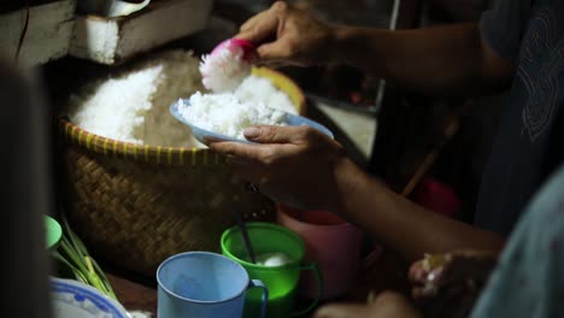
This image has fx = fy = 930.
- does the pink scoop sit further than 200 centimeters away from the lens
A. No
B. Yes
- A.
- Depth to the spoon in bowl at (245, 237), please.
A. 58.6 centimeters
B. 105.0 centimeters
- B.
- In the actual world, the spoon in bowl at (245, 237) is how far from the pink scoop at (238, 43)?
A. 22.7 centimeters
B. 33.7 centimeters
- A.
